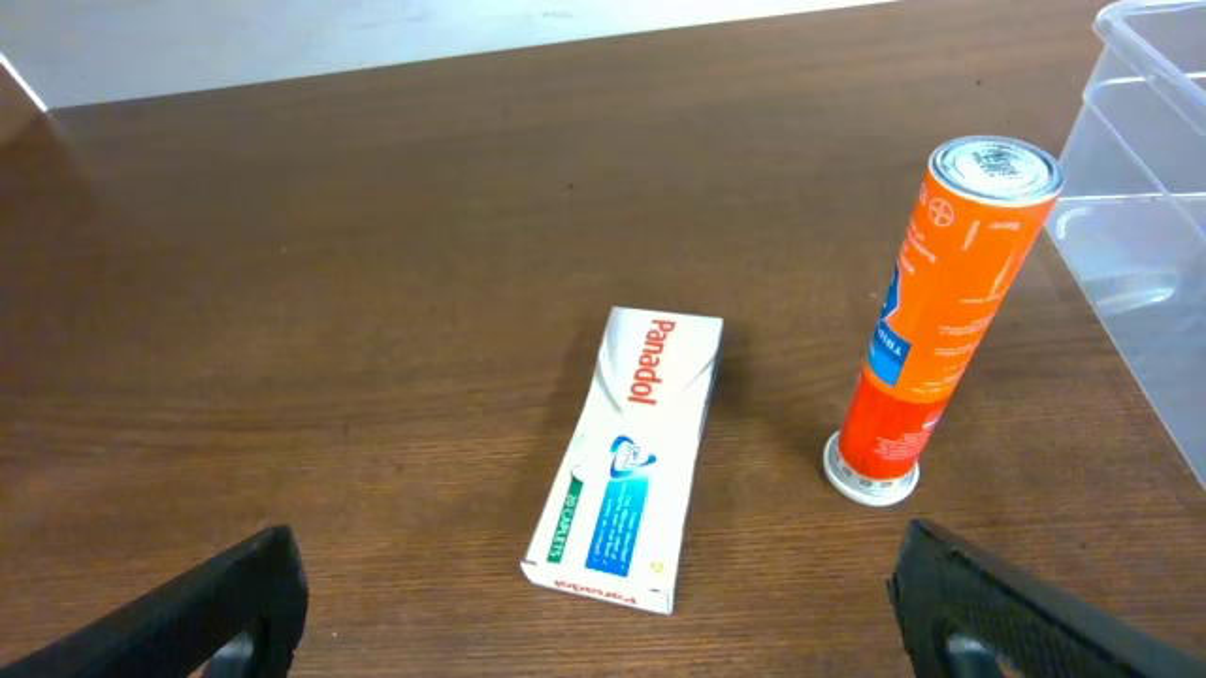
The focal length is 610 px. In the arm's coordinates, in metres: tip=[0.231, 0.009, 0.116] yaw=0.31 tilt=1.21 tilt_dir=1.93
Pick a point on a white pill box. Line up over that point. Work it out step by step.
White pill box: pixel (605, 547)
Where the gripper would land: below the picture
Gap right in the picture ≈ -0.011 m
Gap up in the picture ≈ 0.049 m
Picture right, in the arm's axes = (cos(yaw), sin(yaw)) = (cos(0.31), sin(0.31)) = (0.952, 0.305)
Picture up, in the arm's axes = (-sin(yaw), cos(yaw)) = (-0.305, 0.952)
Move = gap right × picture right + gap up × picture up = -0.011 × (0.952, 0.305) + 0.049 × (-0.305, 0.952) = (-0.025, 0.043) m
Goal = tip + move = (0.231, 0.009) + (-0.025, 0.043) = (0.206, 0.052) m
Distance to move = √((-0.025)² + 0.043²) = 0.050 m
Lined up before the move (within 0.02 m)? 0.050 ≥ 0.02, so no
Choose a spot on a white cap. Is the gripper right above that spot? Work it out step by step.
White cap: pixel (877, 492)
Where the gripper would land: below the picture
Gap right in the picture ≈ 0.088 m
Gap up in the picture ≈ 0.075 m
Picture right, in the arm's axes = (cos(yaw), sin(yaw)) = (cos(0.31), sin(0.31)) = (0.952, 0.305)
Picture up, in the arm's axes = (-sin(yaw), cos(yaw)) = (-0.305, 0.952)
Move = gap right × picture right + gap up × picture up = 0.088 × (0.952, 0.305) + 0.075 × (-0.305, 0.952) = (0.061, 0.098) m
Goal = tip + move = (0.231, 0.009) + (0.061, 0.098) = (0.292, 0.107) m
Distance to move = √(0.061² + 0.098²) = 0.115 m
Lined up (within 0.02 m)? 0.115 ≥ 0.02, so no
